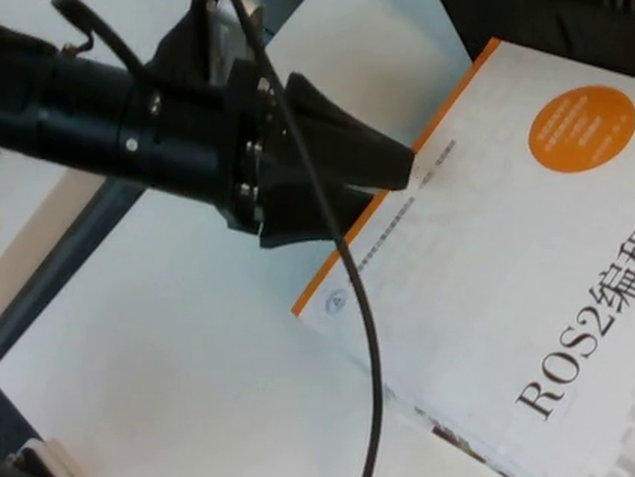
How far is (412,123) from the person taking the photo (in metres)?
0.57

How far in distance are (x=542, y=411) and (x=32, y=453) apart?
1.074 ft

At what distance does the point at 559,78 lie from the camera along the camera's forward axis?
1.554 feet

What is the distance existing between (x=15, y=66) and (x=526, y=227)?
24.8cm

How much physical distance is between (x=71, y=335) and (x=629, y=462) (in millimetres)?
390

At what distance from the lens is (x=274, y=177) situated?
1.351 ft

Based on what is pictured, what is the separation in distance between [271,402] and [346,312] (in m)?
0.09

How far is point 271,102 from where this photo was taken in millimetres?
404

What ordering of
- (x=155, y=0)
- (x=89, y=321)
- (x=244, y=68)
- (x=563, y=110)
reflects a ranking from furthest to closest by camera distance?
1. (x=155, y=0)
2. (x=89, y=321)
3. (x=563, y=110)
4. (x=244, y=68)

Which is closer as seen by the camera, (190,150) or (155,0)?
(190,150)

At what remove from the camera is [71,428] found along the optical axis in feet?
1.89

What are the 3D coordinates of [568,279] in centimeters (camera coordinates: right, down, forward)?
(11.6, 1.9, 41.7)

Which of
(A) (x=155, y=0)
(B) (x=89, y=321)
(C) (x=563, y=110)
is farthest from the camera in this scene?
(A) (x=155, y=0)

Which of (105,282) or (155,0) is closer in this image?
(105,282)

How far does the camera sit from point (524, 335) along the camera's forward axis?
16.42 inches

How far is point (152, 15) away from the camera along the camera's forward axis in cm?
79.6

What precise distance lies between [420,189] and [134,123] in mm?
155

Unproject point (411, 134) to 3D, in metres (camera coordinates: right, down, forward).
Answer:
(0.059, -0.065, 0.571)

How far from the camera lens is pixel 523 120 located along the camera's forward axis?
18.53 inches

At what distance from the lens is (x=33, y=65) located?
0.42 metres

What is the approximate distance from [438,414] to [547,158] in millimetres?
139

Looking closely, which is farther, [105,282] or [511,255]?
[105,282]

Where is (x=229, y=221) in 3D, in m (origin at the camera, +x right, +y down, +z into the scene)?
(-0.042, -0.008, 0.433)
